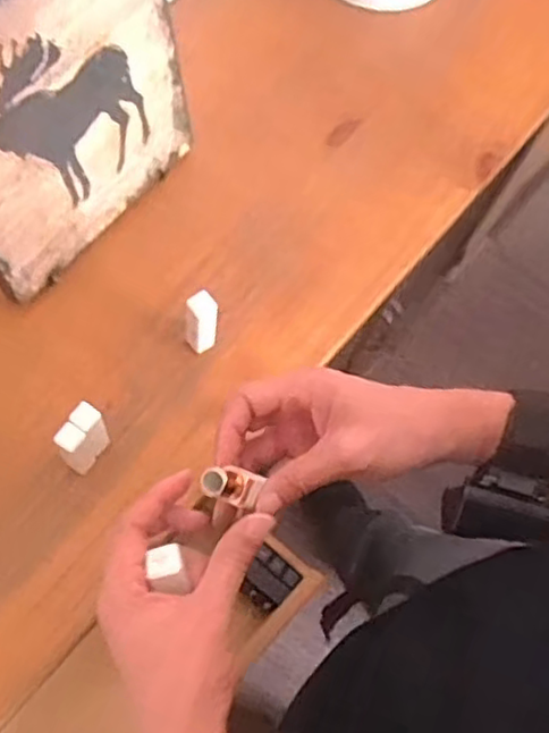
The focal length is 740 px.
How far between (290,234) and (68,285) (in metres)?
0.239

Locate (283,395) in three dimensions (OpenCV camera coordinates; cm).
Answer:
(0.3, 2.0, 45.9)

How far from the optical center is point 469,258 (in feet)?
6.041

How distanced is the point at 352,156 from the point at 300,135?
0.060 metres

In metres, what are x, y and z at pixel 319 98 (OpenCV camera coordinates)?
(0.040, -0.280, 0.861)

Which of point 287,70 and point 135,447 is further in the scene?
point 287,70

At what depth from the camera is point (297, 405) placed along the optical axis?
0.456 meters

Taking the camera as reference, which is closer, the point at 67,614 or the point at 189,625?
the point at 189,625

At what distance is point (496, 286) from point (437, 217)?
1.056 meters

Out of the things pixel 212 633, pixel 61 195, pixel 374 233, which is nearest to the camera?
pixel 212 633

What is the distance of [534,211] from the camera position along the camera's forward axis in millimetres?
1952

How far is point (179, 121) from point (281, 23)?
0.184 meters

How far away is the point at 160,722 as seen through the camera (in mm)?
355

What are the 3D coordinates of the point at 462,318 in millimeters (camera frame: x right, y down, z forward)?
(403, -91, 1750)

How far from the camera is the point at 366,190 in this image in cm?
84.1

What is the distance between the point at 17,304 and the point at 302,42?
0.428 metres

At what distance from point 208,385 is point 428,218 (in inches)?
11.91

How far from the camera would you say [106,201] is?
750 millimetres

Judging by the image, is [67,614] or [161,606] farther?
[67,614]

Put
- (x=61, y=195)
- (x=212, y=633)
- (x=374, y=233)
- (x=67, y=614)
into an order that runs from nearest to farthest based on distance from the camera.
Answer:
(x=212, y=633) → (x=67, y=614) → (x=61, y=195) → (x=374, y=233)

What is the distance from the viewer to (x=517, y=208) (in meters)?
1.944

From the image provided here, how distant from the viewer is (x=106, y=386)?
70.7 cm

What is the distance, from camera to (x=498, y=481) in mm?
473
